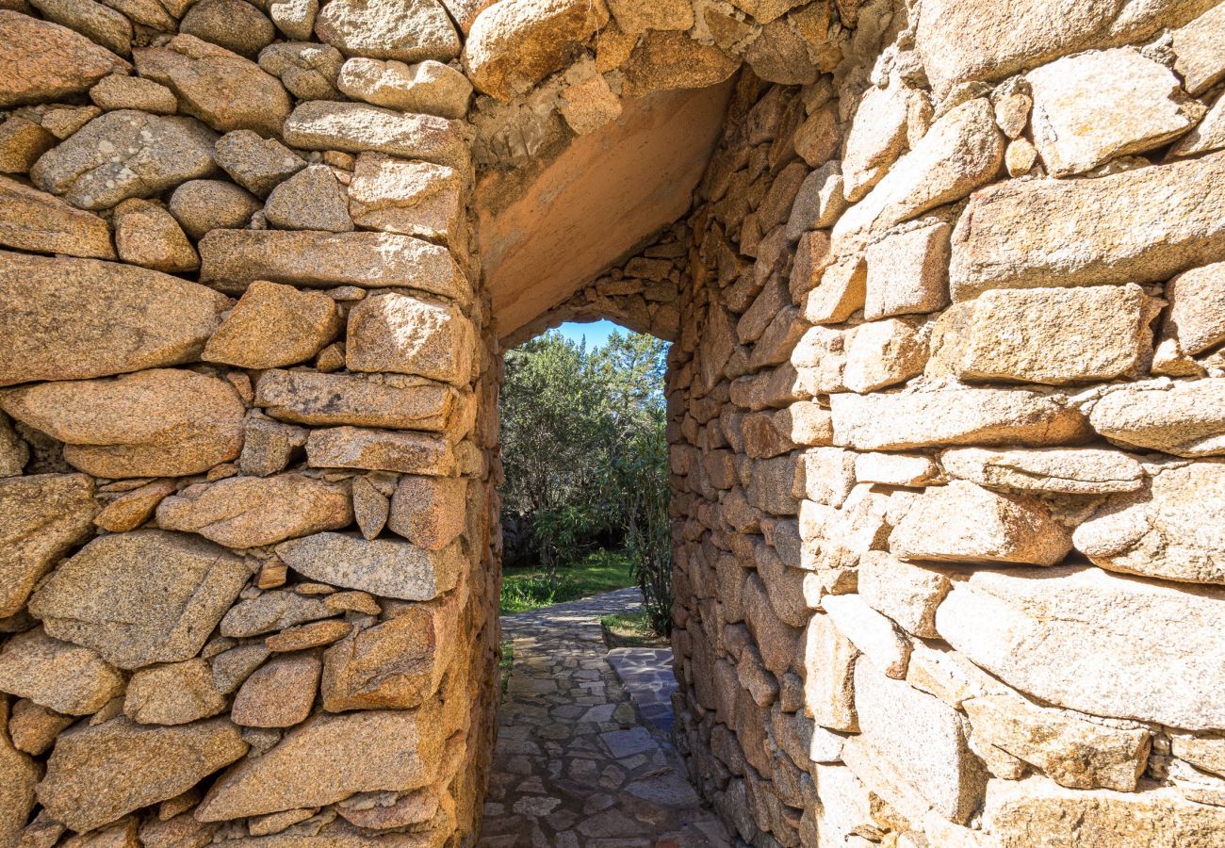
**Question:** Whats the length of the tan colored rock at pixel (330,261)
Report lengths in metres.
**Answer:** 0.49 m

